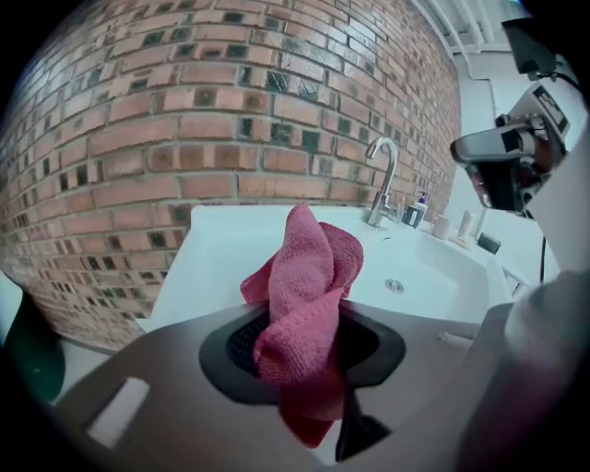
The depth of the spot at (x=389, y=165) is 34.5 centimeters.
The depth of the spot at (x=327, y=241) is 10.2 centimeters.
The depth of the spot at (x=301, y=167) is 32.3 centimeters.
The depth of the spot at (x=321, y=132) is 29.9 centimeters.
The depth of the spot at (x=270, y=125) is 25.3 centimeters.
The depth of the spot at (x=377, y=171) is 42.5 centimeters.
